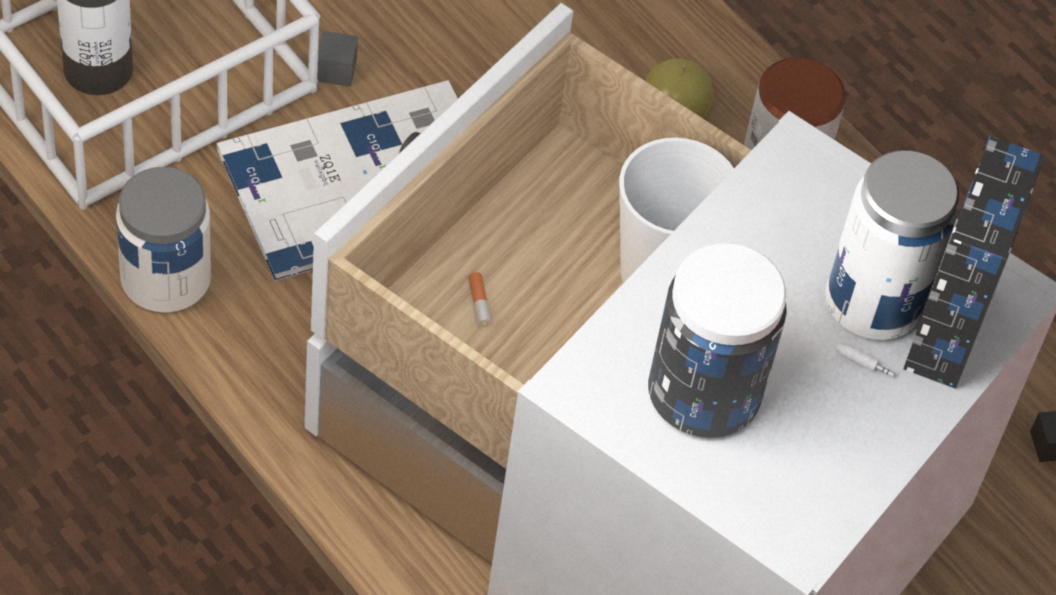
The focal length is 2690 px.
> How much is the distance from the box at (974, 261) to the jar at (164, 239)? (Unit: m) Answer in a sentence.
As the crow flies, the box at (974, 261) to the jar at (164, 239) is 0.68 m.
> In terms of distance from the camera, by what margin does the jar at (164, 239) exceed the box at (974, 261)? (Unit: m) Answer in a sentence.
Behind the box at (974, 261), at a greater camera distance, sits the jar at (164, 239), by 0.36 m.
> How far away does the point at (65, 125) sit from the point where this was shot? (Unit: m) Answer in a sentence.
The point at (65, 125) has a depth from the camera of 2.18 m.
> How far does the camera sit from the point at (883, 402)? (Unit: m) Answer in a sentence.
From where the picture was taken, the point at (883, 402) is about 1.86 m away.
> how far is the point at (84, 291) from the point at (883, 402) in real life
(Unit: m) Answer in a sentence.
The actual distance between the point at (883, 402) and the point at (84, 291) is close to 1.39 m.
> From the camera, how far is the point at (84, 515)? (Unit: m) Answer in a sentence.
The range from the camera to the point at (84, 515) is 2.87 m.
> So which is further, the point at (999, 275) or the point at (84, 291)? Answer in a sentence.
Between the point at (84, 291) and the point at (999, 275), the one that lies farther from the camera is the point at (84, 291).
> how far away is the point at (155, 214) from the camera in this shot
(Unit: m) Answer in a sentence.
From the lens, the point at (155, 214) is about 2.13 m away.
